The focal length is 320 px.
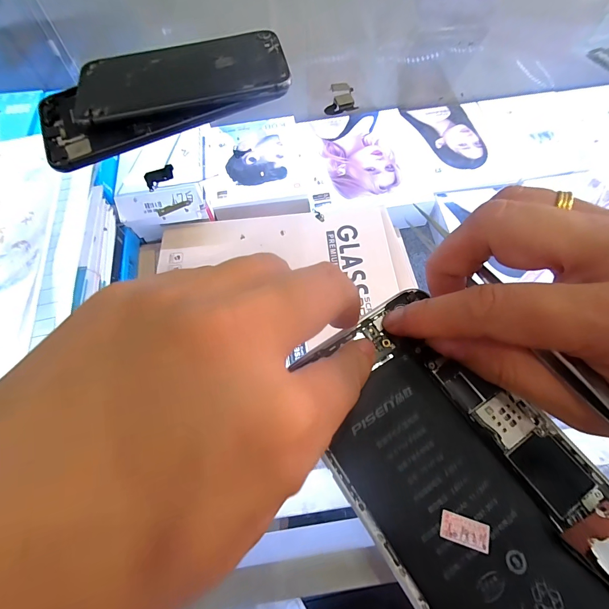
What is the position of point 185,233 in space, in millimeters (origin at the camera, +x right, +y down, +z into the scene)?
(-151, -90, 411)

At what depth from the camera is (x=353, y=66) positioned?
609 millimetres

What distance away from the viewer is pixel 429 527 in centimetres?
10.9

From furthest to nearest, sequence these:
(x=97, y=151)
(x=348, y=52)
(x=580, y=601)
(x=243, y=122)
(x=348, y=52), (x=243, y=122), (x=97, y=151), (x=580, y=601)

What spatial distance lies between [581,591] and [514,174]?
52.2 cm

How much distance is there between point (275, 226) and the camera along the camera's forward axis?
0.416 m

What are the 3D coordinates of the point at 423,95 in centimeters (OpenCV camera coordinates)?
(21.4, -37.7, 58.4)

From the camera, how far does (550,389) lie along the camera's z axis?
108mm

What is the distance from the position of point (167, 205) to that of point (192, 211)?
3.2 centimetres

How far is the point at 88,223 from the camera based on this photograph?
34.5 cm

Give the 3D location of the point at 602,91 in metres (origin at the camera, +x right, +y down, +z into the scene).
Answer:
(0.500, -0.357, 0.544)

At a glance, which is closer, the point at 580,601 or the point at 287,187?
the point at 580,601

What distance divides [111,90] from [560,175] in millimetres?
558

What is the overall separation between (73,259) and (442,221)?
1.473 feet

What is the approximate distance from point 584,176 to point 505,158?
0.106 meters

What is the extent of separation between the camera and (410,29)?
2.100 feet

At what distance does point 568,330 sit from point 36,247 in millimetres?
390

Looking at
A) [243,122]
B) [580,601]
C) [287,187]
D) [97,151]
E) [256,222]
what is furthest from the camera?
[243,122]

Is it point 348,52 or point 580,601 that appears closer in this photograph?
point 580,601

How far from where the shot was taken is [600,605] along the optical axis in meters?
0.099

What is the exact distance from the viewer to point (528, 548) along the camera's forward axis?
0.346 feet

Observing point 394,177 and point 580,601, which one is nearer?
point 580,601

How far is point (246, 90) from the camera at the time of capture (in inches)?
8.00
